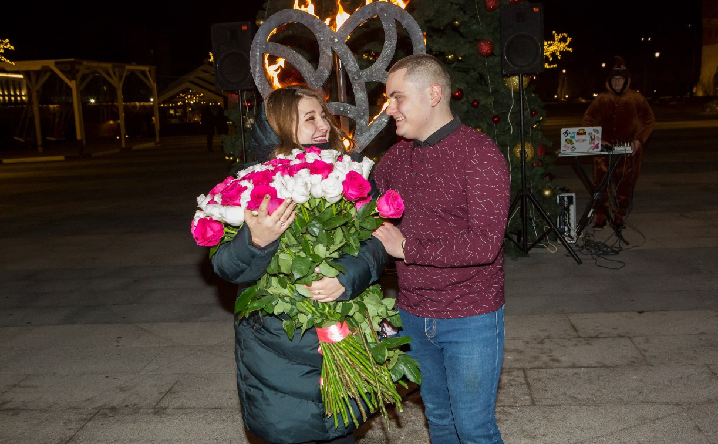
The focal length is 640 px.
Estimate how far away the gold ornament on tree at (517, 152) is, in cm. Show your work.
Edges: (512, 151), (534, 151)
Physical size ≈ 23.7 cm
Size in pixels = 534 - 512 = 22 px
Depth = focal length * physical size / size in pixels = 640 * 23.7 / 22 = 689.5 cm
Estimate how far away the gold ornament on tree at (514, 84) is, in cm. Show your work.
Edges: (504, 82), (529, 84)
Physical size ≈ 27.1 cm
Size in pixels = sqrt((529 - 504)^2 + (84 - 82)^2) = 25 px
Depth = focal length * physical size / size in pixels = 640 * 27.1 / 25 = 693.8 cm
